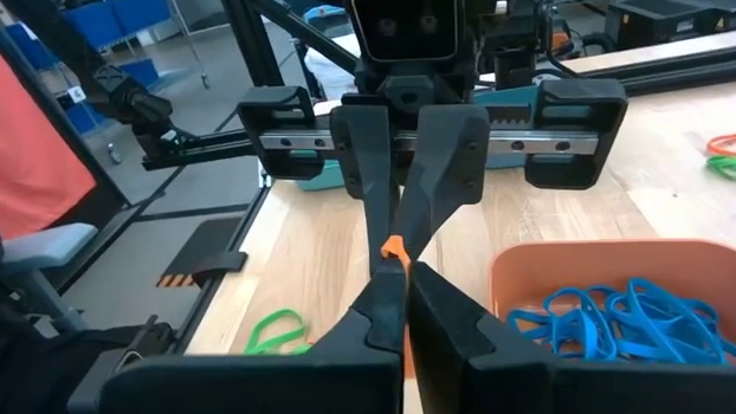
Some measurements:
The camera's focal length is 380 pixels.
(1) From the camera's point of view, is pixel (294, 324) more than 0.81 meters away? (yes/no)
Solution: No
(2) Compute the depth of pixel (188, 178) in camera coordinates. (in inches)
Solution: Pixel (188, 178) sits about 97.1 inches away.
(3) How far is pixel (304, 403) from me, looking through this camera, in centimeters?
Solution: 3.6 centimeters, roughly.
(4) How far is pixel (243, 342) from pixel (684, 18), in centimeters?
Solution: 222.7 centimeters or so.
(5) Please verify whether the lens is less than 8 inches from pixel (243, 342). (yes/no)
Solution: No
